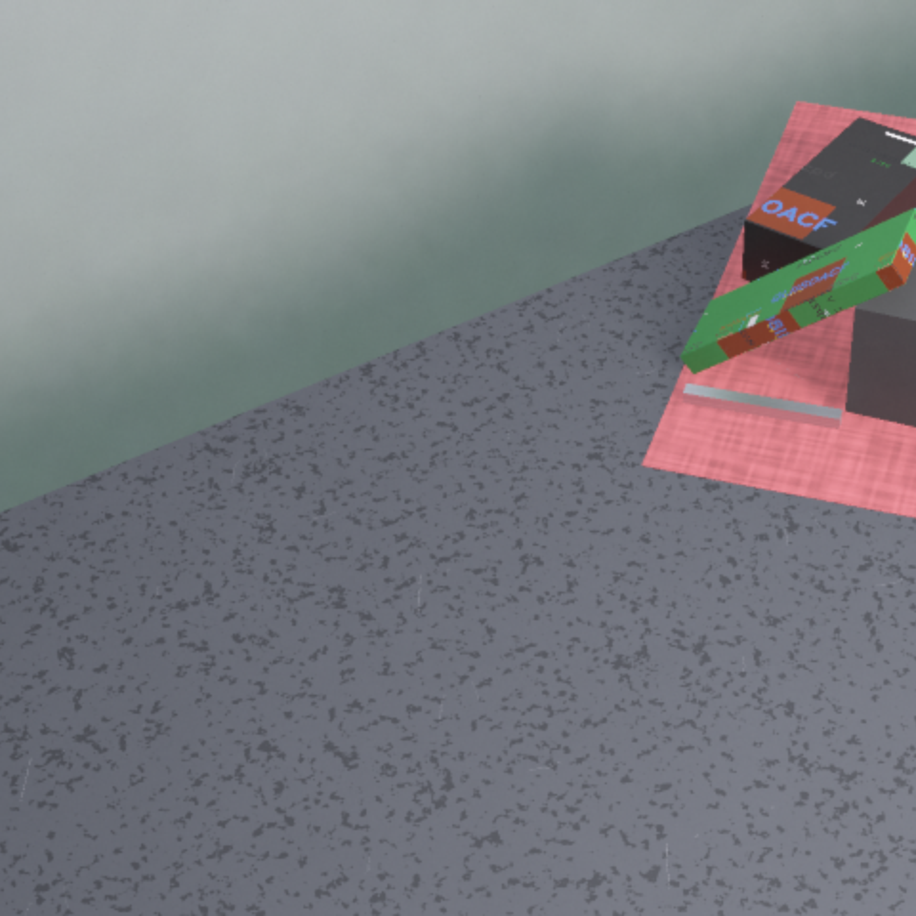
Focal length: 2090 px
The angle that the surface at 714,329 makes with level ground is 38°.
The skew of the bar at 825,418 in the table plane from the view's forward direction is 69°.
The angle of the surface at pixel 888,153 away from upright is 90°.
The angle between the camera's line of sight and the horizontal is 41°.
